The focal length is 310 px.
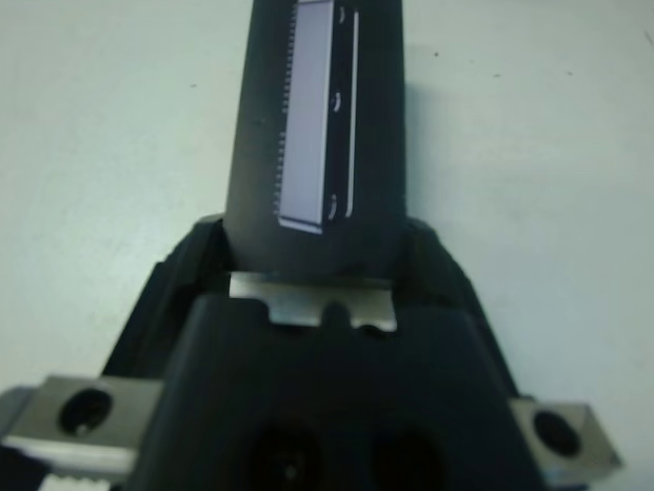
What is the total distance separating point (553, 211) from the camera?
0.434 feet

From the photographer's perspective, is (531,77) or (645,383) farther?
(531,77)

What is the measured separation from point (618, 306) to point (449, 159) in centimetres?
8.4

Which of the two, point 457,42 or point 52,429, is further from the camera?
point 457,42

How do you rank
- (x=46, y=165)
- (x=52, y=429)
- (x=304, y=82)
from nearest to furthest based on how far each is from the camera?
(x=52, y=429) → (x=304, y=82) → (x=46, y=165)

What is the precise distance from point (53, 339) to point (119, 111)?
11.3cm

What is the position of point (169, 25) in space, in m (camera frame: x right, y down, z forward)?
(-0.092, -0.128, 0.175)

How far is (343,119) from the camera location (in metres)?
0.10

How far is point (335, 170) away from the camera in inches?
3.93

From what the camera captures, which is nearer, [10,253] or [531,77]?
[10,253]

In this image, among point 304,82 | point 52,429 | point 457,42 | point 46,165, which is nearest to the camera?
point 52,429

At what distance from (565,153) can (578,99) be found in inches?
1.38

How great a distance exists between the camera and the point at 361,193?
0.10 m

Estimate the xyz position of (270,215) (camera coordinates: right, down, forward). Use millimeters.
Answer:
(-18, -10, 98)

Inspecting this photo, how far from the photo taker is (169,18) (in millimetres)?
177

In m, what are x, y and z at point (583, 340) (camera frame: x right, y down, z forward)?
(0.091, 0.034, 0.114)

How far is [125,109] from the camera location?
6.06 inches

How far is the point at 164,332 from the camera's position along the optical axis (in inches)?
2.54

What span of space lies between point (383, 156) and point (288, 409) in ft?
0.27

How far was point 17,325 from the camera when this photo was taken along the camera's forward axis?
0.376 feet

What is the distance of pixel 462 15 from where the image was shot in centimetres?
17.5

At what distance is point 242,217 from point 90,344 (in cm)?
7.9

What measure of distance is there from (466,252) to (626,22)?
18.0 centimetres
